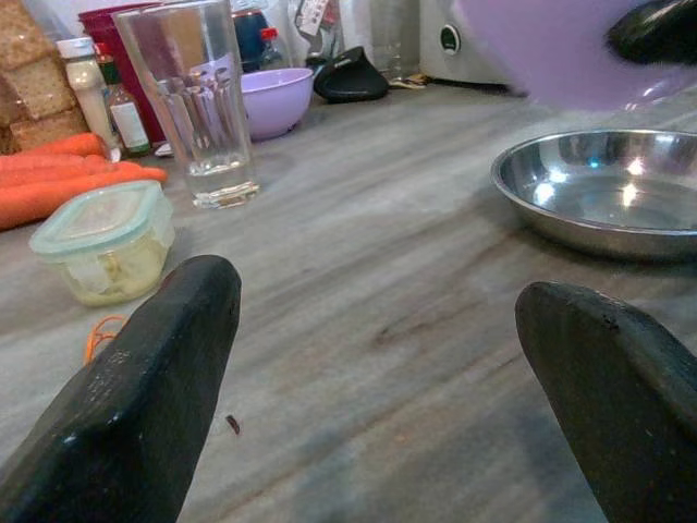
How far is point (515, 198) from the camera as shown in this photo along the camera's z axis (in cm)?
24.5

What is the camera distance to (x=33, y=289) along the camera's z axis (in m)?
0.285

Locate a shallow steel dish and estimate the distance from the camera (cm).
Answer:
(594,191), 27.7 cm

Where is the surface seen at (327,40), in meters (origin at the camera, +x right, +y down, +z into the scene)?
(-0.036, -0.318, 0.638)

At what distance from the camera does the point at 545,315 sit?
9.3 centimetres

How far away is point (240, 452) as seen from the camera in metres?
0.159

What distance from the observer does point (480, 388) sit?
0.554ft

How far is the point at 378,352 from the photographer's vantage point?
0.635 feet

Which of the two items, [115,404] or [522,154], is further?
[522,154]

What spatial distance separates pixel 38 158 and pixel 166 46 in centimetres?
24.5

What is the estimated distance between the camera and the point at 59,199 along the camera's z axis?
15.04 inches

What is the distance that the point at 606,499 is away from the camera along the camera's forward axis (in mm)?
73

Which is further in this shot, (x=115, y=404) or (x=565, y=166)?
(x=565, y=166)

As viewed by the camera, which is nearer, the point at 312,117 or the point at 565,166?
the point at 565,166

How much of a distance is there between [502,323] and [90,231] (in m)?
0.222

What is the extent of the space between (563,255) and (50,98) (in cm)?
55.8

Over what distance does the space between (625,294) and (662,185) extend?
113 millimetres

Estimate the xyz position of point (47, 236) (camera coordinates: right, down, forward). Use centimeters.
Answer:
(-17.0, -1.3, 24.5)
